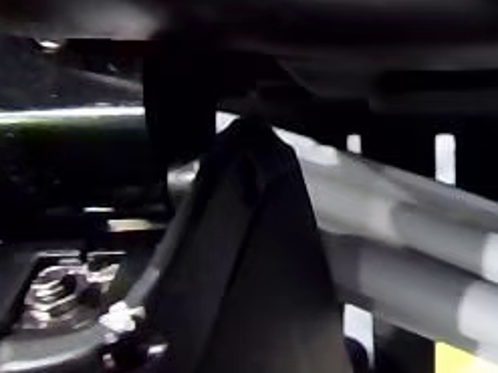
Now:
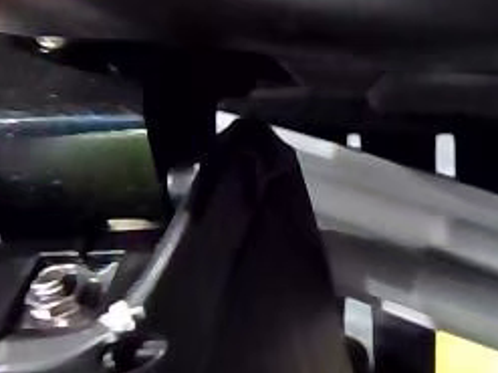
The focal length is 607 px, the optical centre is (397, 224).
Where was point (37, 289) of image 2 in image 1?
on the gripper
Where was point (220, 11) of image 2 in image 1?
on the gripper
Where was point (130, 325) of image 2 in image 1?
on the gripper
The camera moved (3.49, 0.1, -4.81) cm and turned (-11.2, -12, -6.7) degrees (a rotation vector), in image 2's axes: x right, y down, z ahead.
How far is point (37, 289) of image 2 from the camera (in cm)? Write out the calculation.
Match in image 1: it moves with the camera, so can't triangulate
Depth ≈ 5.4 cm
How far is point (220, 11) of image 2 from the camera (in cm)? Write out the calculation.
Match in image 1: it moves with the camera, so can't triangulate
Depth ≈ 5.4 cm
